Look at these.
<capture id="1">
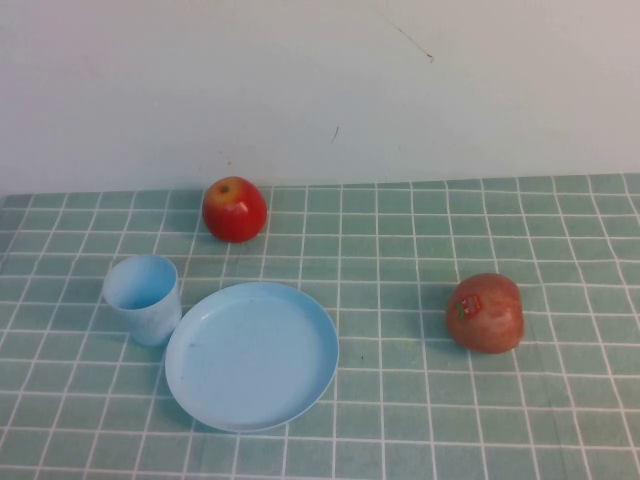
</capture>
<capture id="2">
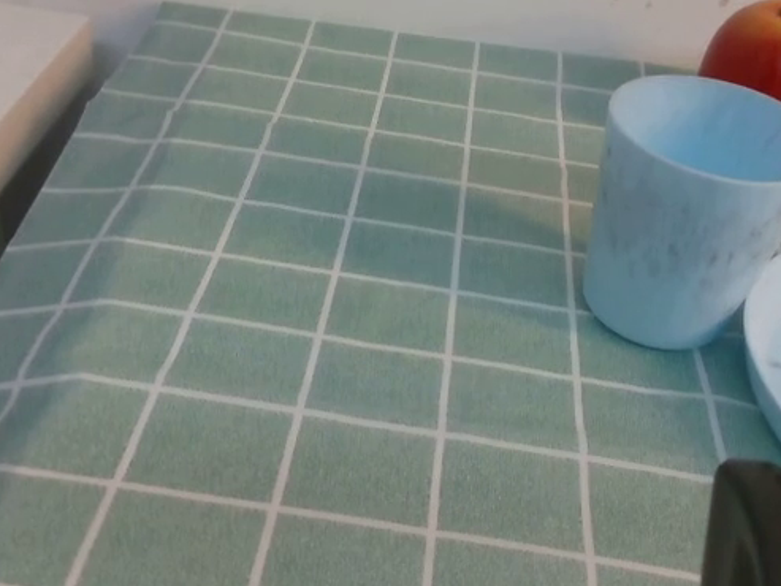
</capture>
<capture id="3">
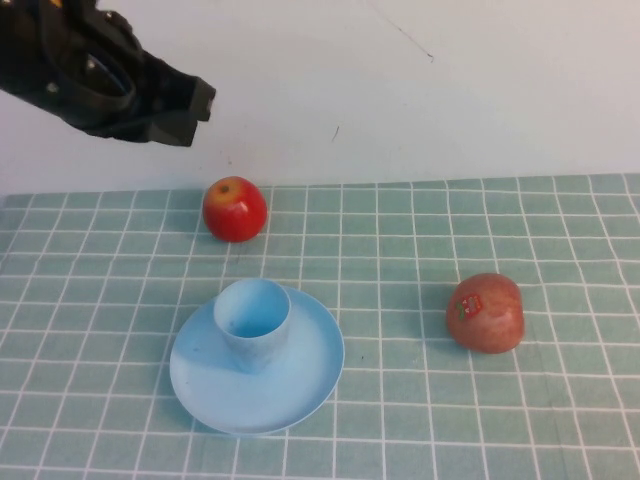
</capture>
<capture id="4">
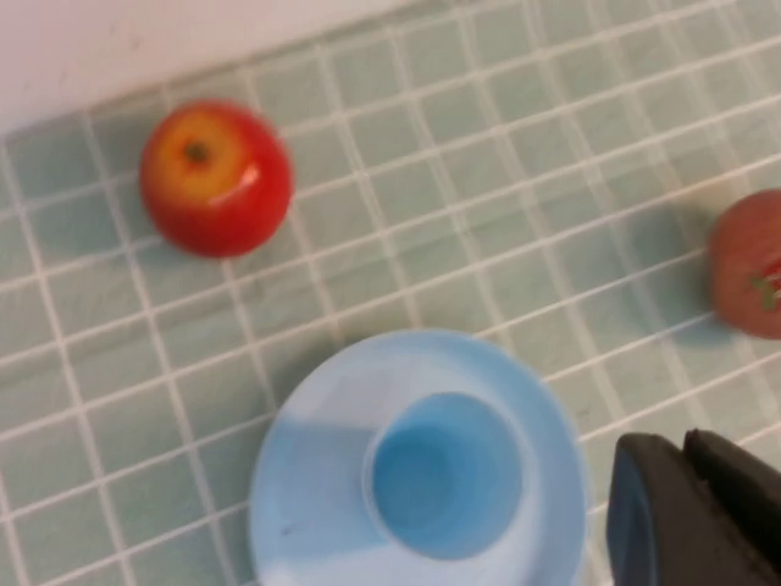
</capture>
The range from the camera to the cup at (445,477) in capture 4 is 17.1 inches.
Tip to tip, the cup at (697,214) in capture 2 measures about 4.2 inches.
